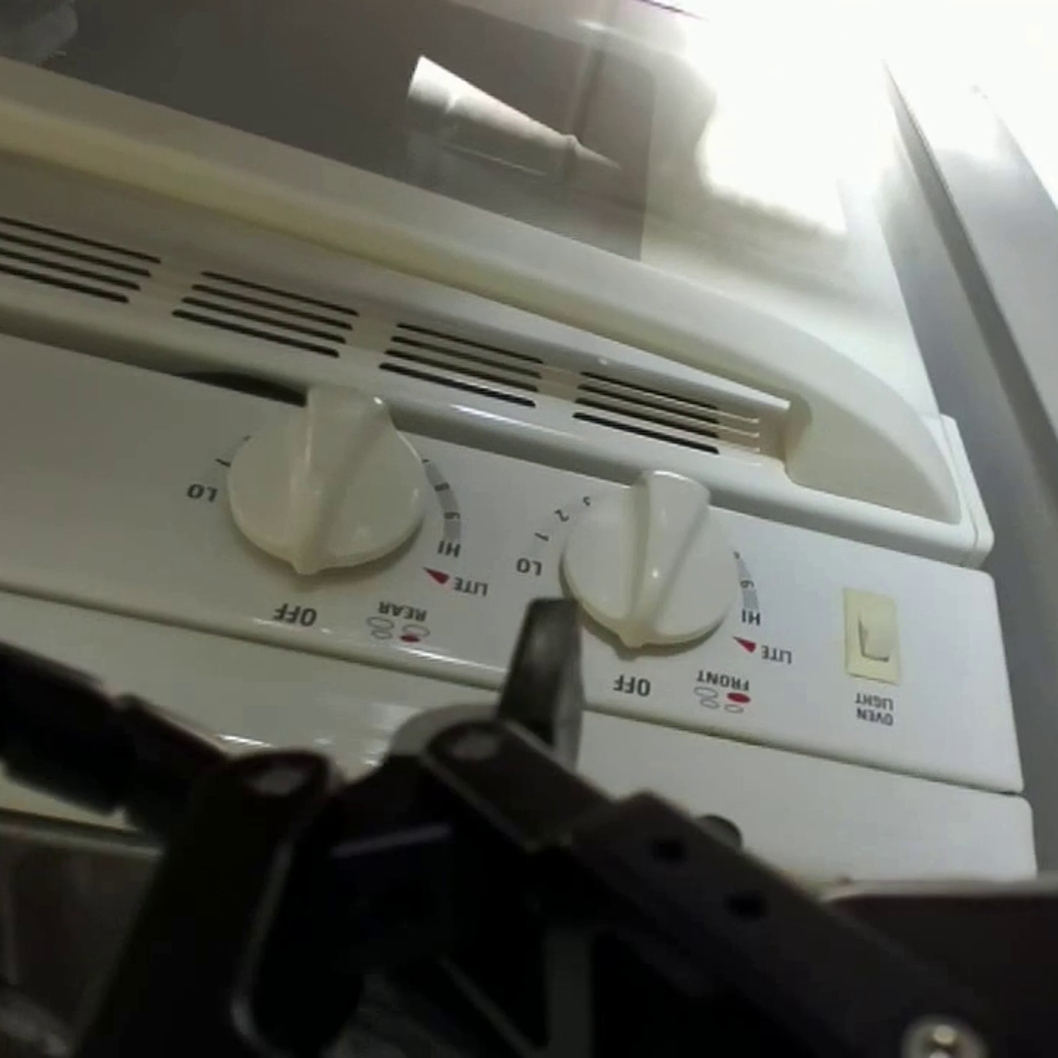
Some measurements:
How far away does the rear-burner knob at column 328, row 485 sit from the point where this was shot?
27.7 cm.

Measure the width of the rear-burner knob at column 328, row 485 from the image.
5.0 cm.

Find the depth of the front-burner knob at column 650, row 565.
29.4 cm.

Length of the straight line joining the front-burner knob at column 650, row 565 and the rear-burner knob at column 328, row 485?
8.7 cm.

